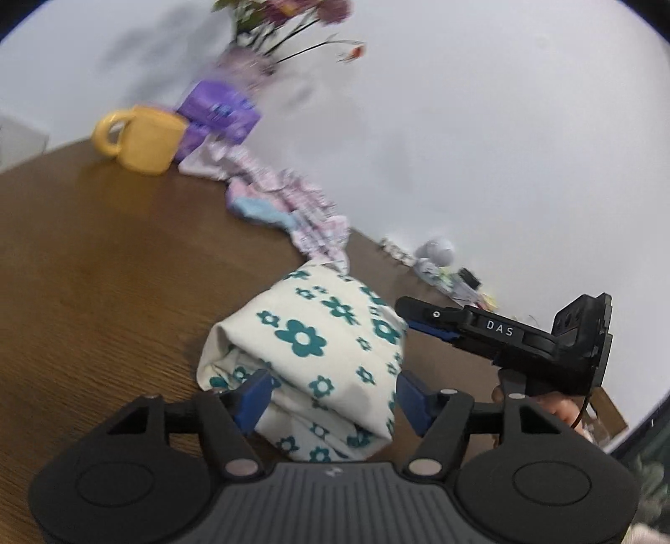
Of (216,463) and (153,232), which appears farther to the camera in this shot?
(153,232)

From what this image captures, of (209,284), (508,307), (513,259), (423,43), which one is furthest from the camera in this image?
(508,307)

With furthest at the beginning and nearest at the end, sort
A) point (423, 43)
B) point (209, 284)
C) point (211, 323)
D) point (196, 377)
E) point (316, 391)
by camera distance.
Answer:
point (423, 43), point (209, 284), point (211, 323), point (196, 377), point (316, 391)

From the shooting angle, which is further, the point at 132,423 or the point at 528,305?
the point at 528,305

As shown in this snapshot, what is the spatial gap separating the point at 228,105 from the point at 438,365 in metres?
0.54

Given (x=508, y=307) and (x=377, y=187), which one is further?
(x=508, y=307)

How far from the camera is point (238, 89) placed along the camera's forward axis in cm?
43.1

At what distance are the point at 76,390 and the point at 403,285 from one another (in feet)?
2.09

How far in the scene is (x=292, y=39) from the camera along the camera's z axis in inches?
20.32

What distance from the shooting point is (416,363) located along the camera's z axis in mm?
418

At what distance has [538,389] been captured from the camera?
8.65 inches

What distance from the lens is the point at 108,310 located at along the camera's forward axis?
0.18 m

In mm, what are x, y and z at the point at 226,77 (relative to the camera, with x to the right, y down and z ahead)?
(-185, -389, 408)

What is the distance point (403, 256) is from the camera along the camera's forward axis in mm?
843

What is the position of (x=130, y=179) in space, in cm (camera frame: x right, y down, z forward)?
(-26.3, -16.0, 31.5)

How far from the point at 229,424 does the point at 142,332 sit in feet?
0.50

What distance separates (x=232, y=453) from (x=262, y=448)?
12.5 centimetres

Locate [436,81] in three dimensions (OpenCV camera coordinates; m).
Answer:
(0.256, -0.556, 0.606)

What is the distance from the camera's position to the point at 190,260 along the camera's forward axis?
0.28 m

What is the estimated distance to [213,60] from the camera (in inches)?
20.30

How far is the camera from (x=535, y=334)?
0.671 feet

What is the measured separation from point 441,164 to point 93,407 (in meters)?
0.86

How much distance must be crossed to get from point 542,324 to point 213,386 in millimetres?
1410
